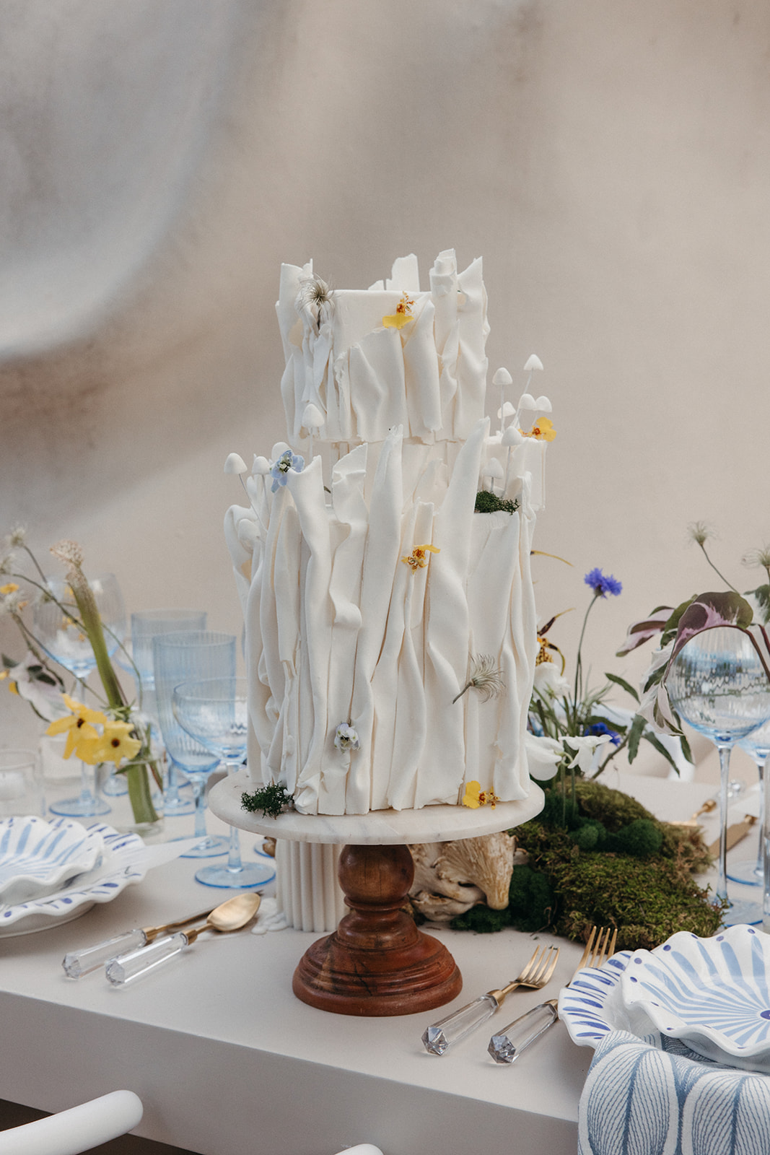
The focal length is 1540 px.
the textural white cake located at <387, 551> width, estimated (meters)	0.2
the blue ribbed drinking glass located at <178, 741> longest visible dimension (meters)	0.2
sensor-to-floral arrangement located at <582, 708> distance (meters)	1.5
